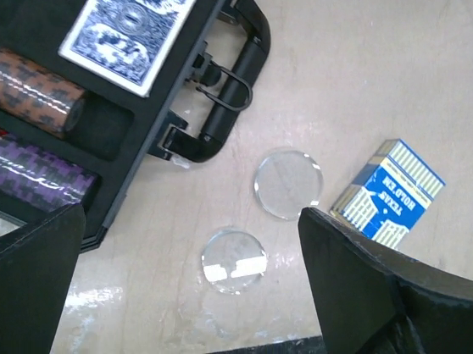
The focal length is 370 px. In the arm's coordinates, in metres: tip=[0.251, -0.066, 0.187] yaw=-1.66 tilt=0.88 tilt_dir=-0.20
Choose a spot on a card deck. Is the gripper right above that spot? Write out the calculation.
Card deck: pixel (130, 15)
Where the gripper would land: (170, 186)
Error right in the picture ≈ -0.033 m
Error up in the picture ≈ 0.125 m
Picture right, in the arm's axes = (cos(yaw), sin(yaw)) = (cos(-1.66), sin(-1.66)) = (-0.089, -0.996)
Picture up, in the arm's axes = (-sin(yaw), cos(yaw)) = (0.996, -0.089)
Move = error right * picture right + error up * picture up = -0.033 * (-0.089, -0.996) + 0.125 * (0.996, -0.089) = (0.127, 0.022) m
Target = tip + move = (0.251, -0.066) + (0.127, 0.022) = (0.378, -0.044) m
Distance to move = sqrt(0.127^2 + 0.022^2) = 0.129 m
Lined up (within 0.02 m)? 0.129 >= 0.02, so no
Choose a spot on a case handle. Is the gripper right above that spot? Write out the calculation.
Case handle: pixel (235, 83)
Where the gripper would land: (170, 186)
Error right in the picture ≈ 0.052 m
Error up in the picture ≈ 0.088 m
Picture right, in the arm's axes = (cos(yaw), sin(yaw)) = (cos(-1.66), sin(-1.66)) = (-0.089, -0.996)
Picture up, in the arm's axes = (-sin(yaw), cos(yaw)) = (0.996, -0.089)
Move = error right * picture right + error up * picture up = 0.052 * (-0.089, -0.996) + 0.088 * (0.996, -0.089) = (0.083, -0.060) m
Target = tip + move = (0.251, -0.066) + (0.083, -0.060) = (0.334, -0.126) m
Distance to move = sqrt(0.083^2 + (-0.060)^2) = 0.102 m
Lined up (within 0.02 m)? 0.102 >= 0.02, so no
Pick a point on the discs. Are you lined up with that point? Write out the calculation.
Discs: pixel (233, 260)
Where the gripper would land: (170, 186)
Error right in the picture ≈ 0.058 m
Error up in the picture ≈ -0.068 m
Picture right, in the arm's axes = (cos(yaw), sin(yaw)) = (cos(-1.66), sin(-1.66)) = (-0.089, -0.996)
Picture up, in the arm's axes = (-sin(yaw), cos(yaw)) = (0.996, -0.089)
Move = error right * picture right + error up * picture up = 0.058 * (-0.089, -0.996) + (-0.068) * (0.996, -0.089) = (-0.073, -0.052) m
Target = tip + move = (0.251, -0.066) + (-0.073, -0.052) = (0.178, -0.118) m
Distance to move = sqrt((-0.073)^2 + (-0.052)^2) = 0.090 m
Lined up (within 0.02 m)? 0.090 >= 0.02, so no
